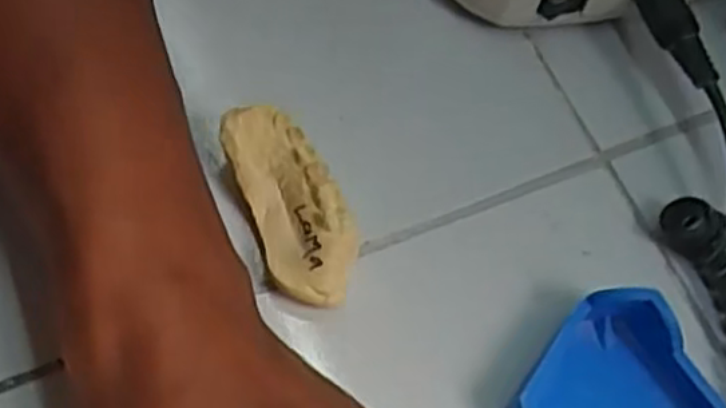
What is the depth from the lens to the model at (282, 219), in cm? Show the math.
Edges: (257, 105), (332, 308)
True size parallel to the image plane: about 7.3 cm
Size in pixels = sqrt((332 - 257)^2 + (308 - 105)^2) = 216 px
Focal length: about 900 px
Distance = focal length * true size / size in pixels = 900 * 7.3 / 216 = 30.4 cm
